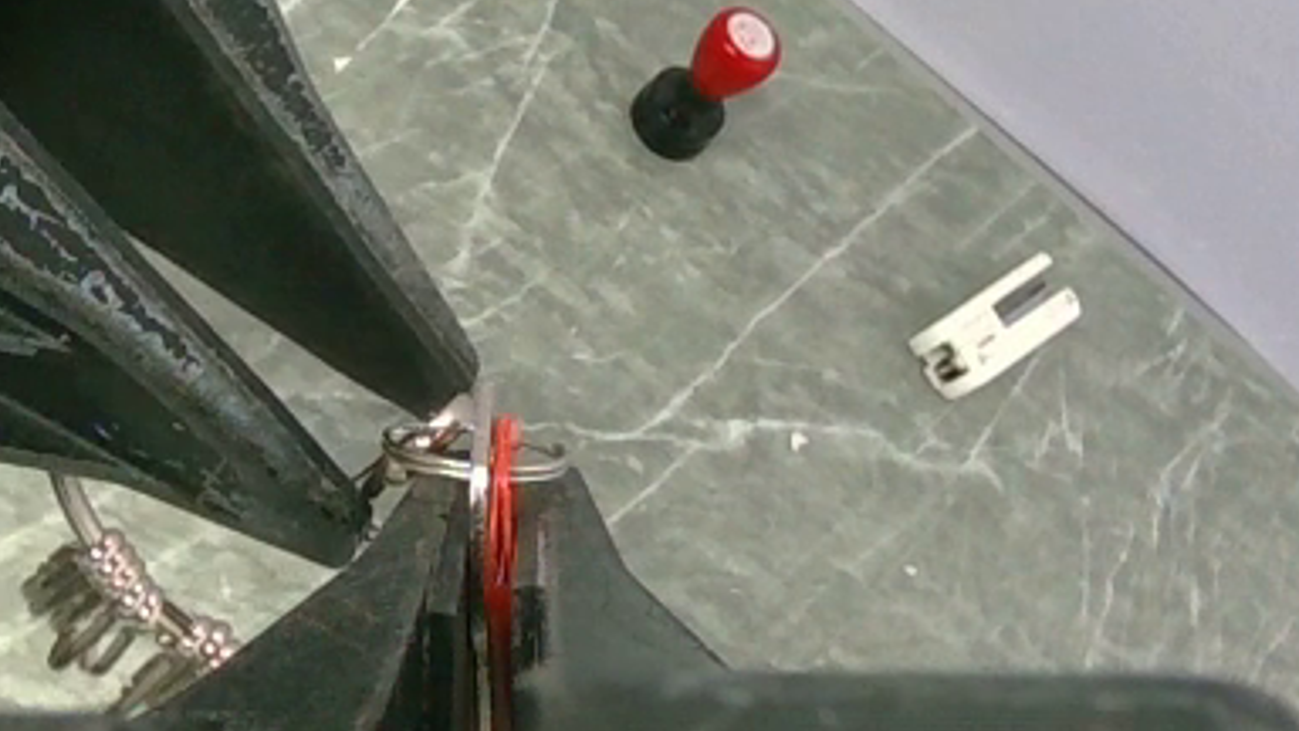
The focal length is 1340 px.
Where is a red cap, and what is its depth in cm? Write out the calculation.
Position in the image: (735, 52)
Edge pixels: (697, 92), (767, 22)
Apparent size = √((767 - 697)² + (92 - 22)²) = 99 px
Real size ≈ 4.2 cm
Distance from the camera = focal length · real size / apparent size = 1340 · 4.2 / 99 = 56.8 cm
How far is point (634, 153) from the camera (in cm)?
62.0
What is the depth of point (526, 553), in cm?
11.0
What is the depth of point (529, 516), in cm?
12.0
